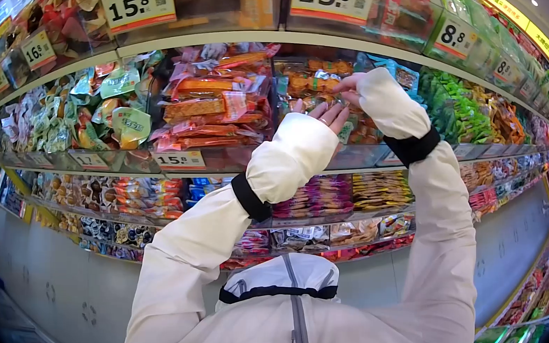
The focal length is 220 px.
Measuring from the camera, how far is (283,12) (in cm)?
18.9

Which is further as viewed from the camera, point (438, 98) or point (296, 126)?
point (438, 98)

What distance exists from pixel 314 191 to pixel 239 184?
0.997ft

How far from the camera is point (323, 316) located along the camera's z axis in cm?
23.9

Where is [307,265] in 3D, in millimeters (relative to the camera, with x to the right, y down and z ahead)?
(84, 243, 516)

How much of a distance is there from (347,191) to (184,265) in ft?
1.424

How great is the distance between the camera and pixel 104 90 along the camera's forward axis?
27.8 cm

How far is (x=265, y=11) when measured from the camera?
0.187m

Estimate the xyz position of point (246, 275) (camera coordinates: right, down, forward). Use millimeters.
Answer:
(-68, 257, 484)

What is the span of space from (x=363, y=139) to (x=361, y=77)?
0.123 meters

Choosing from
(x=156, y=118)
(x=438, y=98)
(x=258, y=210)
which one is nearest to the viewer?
(x=258, y=210)

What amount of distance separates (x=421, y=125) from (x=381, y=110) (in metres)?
0.060

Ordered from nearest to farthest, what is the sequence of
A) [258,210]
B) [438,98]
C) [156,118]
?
[258,210] → [156,118] → [438,98]

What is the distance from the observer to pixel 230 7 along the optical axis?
0.178 meters

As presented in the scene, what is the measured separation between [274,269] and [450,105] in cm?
61.2

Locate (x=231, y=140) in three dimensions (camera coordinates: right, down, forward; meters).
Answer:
(-0.065, -0.046, 0.321)

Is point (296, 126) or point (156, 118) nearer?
point (296, 126)

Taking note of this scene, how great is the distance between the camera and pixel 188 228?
268 millimetres

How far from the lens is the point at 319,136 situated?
0.281 metres

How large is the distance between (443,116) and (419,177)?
12.68 inches

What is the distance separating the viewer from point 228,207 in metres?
0.263

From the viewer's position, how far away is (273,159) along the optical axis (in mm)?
254
